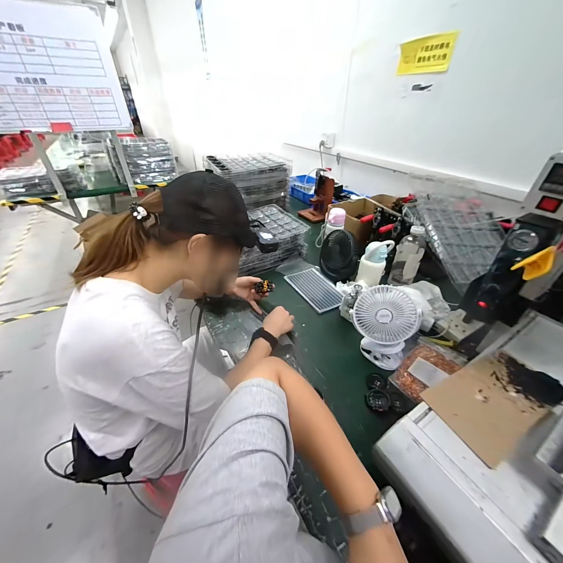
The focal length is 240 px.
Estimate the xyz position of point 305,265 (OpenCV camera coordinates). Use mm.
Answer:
(103, -69, 1042)

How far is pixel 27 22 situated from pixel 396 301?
226.7 cm

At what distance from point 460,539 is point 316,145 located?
6.755 feet

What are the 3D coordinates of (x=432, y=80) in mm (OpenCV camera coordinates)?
(661, -879, 1069)

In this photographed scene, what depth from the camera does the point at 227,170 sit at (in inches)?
49.26

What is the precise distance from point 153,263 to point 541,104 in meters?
1.140

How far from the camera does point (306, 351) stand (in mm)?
681

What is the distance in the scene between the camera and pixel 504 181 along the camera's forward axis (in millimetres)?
820

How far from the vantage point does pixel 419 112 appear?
1.151 meters

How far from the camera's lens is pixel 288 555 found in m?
0.191

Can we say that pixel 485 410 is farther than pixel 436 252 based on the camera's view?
No

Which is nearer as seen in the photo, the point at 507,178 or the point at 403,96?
the point at 507,178

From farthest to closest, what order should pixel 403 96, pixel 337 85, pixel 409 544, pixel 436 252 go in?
pixel 337 85 > pixel 403 96 > pixel 436 252 > pixel 409 544

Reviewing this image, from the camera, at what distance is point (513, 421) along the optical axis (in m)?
0.407

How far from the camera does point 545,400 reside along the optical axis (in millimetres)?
437

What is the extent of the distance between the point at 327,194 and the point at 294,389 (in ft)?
4.077

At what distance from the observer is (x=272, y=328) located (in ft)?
2.070

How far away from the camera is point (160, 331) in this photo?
42.2 cm

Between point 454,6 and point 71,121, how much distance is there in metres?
2.057

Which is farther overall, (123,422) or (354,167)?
(354,167)

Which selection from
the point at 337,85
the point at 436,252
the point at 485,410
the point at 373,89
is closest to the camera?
the point at 485,410

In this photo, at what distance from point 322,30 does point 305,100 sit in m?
0.377

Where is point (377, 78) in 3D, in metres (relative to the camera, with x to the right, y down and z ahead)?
(0.504, -1.067, 1.285)
